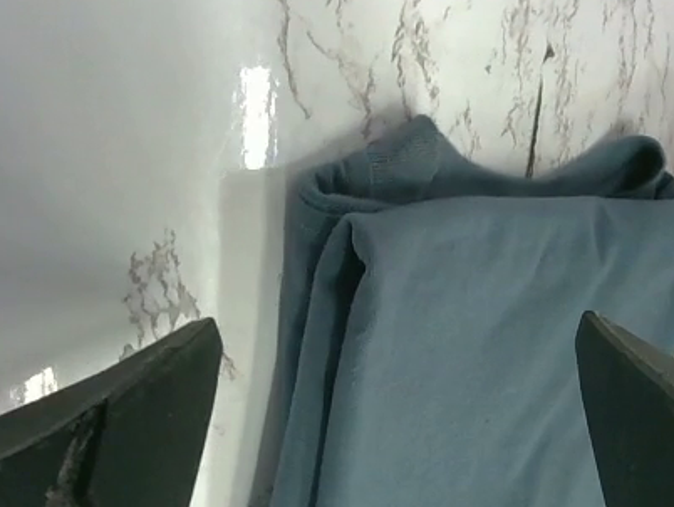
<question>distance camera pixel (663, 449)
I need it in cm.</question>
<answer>9.4 centimetres</answer>
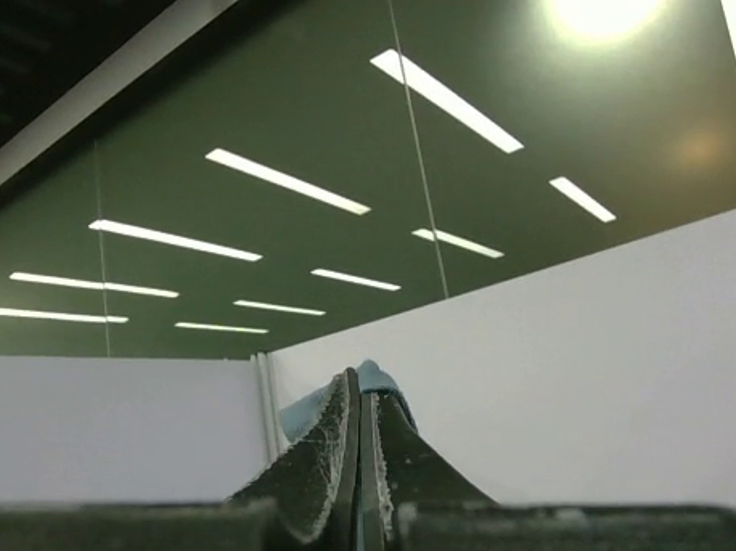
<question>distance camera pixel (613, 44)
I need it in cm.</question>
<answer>148.4 centimetres</answer>
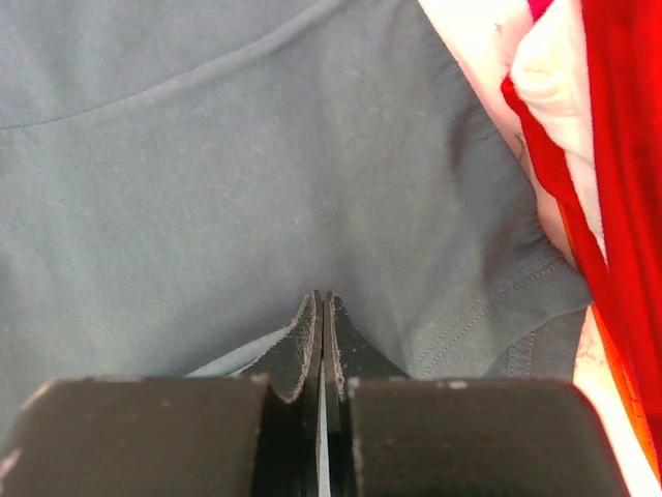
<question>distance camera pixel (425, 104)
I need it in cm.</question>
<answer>17.7 centimetres</answer>
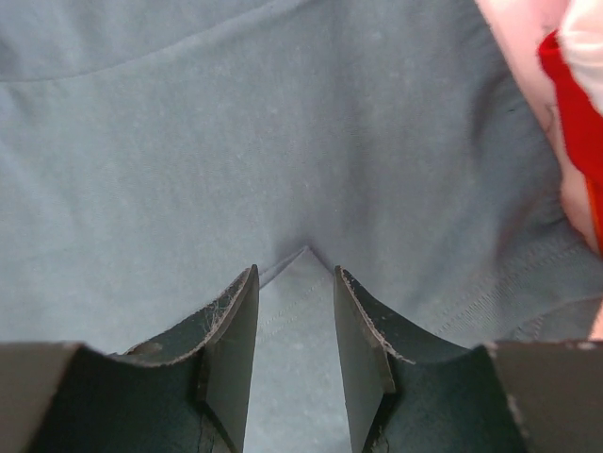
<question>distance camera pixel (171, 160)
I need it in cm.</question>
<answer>17.4 centimetres</answer>
